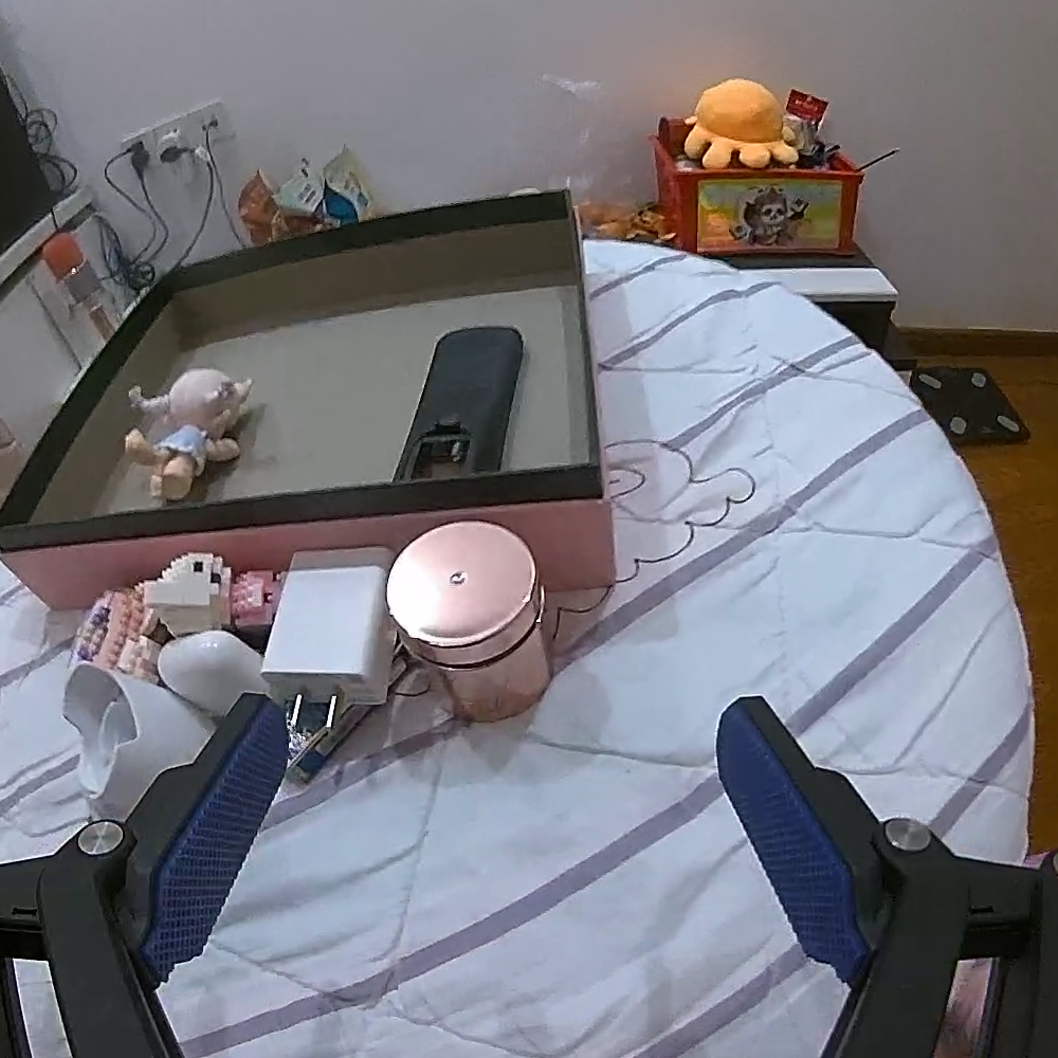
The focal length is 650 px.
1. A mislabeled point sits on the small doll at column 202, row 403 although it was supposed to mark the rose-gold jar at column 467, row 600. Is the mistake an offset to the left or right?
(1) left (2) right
(1) left
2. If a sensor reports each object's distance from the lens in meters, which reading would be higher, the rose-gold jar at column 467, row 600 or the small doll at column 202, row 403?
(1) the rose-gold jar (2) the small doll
(2) the small doll
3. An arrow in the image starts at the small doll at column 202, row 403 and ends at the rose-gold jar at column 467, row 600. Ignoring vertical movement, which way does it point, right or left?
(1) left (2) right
(2) right
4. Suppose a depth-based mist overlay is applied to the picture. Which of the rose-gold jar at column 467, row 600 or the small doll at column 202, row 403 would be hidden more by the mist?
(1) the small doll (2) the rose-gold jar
(1) the small doll
